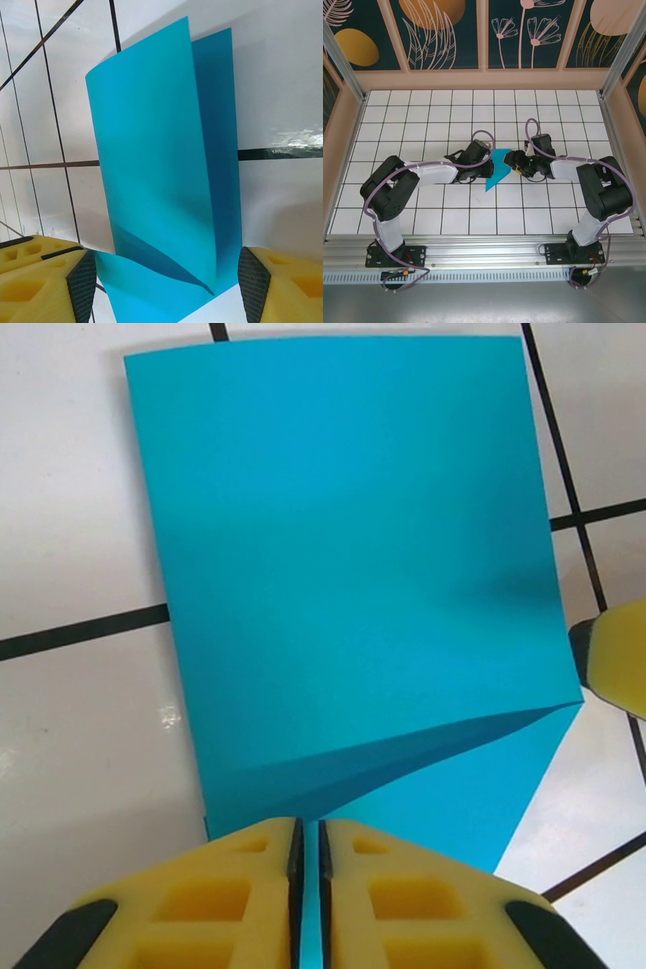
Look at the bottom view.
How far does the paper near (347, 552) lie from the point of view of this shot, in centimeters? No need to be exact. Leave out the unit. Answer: 12
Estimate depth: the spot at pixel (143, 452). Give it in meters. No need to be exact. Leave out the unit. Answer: 0.11
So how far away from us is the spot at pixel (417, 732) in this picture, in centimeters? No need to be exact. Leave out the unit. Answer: 12
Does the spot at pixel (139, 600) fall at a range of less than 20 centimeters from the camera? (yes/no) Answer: Yes
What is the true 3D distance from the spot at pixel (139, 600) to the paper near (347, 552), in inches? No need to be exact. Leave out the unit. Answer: 2
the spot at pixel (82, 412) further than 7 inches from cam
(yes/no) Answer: No
